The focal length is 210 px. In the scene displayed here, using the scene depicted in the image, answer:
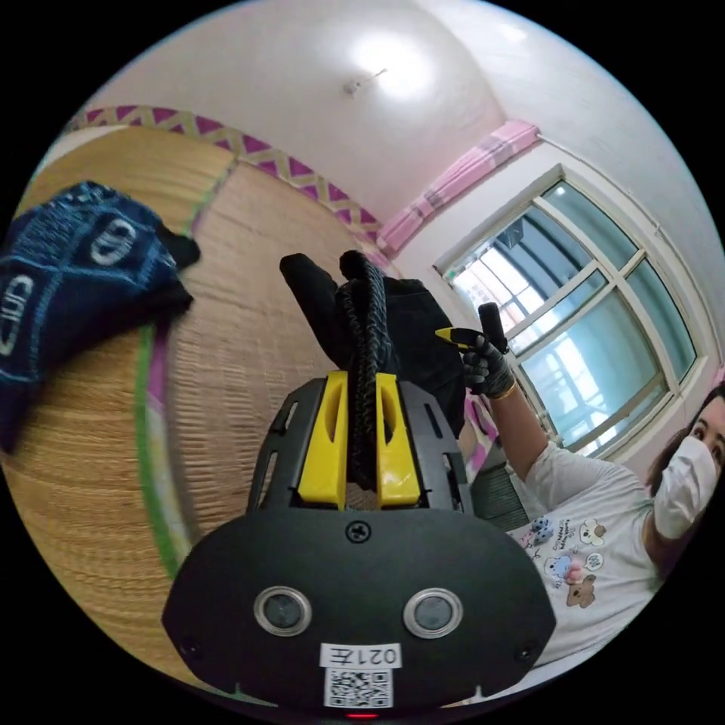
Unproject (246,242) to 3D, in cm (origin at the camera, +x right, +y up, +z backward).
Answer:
(-35.6, 37.3, -50.2)

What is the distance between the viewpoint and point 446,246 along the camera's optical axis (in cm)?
173.4

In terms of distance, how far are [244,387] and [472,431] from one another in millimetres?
976

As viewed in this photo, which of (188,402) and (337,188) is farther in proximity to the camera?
(337,188)

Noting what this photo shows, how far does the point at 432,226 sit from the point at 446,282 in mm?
659

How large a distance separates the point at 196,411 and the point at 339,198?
2.263 m

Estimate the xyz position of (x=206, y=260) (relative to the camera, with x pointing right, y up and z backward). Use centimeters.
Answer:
(-36.2, 24.4, -36.0)

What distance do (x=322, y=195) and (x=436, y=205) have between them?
1.123m

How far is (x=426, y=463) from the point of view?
0.070 m

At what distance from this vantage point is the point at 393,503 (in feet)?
0.197

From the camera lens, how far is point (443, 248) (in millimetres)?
1756

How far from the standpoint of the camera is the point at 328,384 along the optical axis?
0.106 meters

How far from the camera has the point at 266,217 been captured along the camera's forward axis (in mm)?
689

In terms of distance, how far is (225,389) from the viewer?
27.8 cm

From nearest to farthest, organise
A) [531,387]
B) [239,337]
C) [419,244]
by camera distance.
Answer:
[239,337] → [531,387] → [419,244]

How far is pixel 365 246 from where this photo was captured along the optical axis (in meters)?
1.701

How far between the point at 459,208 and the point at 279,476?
95.21 inches

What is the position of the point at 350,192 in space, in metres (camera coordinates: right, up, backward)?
(-0.169, 1.739, -1.657)

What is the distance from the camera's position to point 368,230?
212.1 centimetres

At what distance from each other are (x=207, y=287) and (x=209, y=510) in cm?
38.8

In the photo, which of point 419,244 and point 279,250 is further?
point 419,244

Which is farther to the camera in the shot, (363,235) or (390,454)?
(363,235)

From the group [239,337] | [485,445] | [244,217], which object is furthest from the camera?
[485,445]
